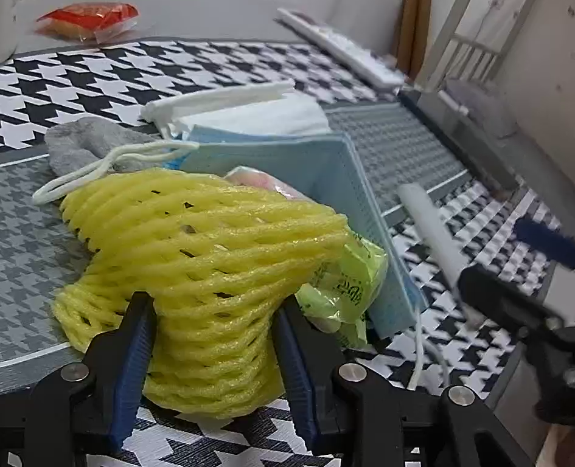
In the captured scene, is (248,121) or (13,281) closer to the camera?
(13,281)

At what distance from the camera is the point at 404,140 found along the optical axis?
0.324 m

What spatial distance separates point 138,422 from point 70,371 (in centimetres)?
5.0

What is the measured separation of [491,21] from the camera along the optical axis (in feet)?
5.632

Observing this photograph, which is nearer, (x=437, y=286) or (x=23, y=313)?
(x=23, y=313)

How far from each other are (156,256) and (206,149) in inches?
2.13

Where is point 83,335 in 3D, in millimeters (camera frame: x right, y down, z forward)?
(-65, 35, 107)

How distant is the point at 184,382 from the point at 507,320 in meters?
0.122

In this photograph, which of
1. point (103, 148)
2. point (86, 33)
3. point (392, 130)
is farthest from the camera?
point (392, 130)

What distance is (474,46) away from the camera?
1.361 m

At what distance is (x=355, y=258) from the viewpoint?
141mm

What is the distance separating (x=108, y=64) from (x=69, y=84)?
42mm

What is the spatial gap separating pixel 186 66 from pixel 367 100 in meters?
0.181

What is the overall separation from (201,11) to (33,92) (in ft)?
0.854

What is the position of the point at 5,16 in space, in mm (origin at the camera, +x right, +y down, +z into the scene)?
(-188, -151, 171)

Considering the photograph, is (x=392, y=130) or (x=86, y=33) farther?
(x=392, y=130)

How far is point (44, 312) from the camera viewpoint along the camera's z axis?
11.6 cm

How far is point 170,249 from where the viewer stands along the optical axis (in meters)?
0.096

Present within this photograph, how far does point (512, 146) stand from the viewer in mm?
1410

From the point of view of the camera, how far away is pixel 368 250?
145 mm

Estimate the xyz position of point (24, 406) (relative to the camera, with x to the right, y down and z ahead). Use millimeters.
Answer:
(-56, 41, 62)

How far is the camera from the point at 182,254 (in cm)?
9.6

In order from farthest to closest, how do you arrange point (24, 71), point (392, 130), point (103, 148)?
point (392, 130)
point (24, 71)
point (103, 148)
